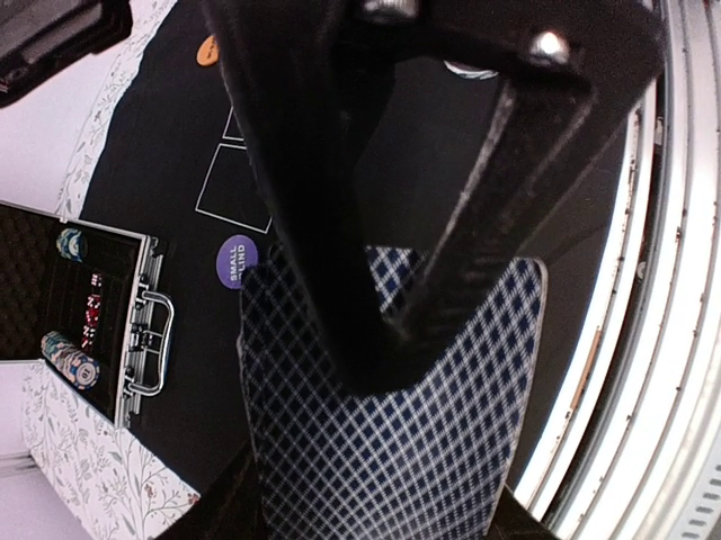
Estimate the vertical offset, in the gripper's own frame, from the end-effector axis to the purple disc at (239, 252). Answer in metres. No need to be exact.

down 0.04

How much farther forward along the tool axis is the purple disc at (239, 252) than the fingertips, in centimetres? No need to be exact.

23

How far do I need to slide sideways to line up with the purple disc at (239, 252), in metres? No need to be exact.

left 0.10

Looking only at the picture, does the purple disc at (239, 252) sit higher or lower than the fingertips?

higher

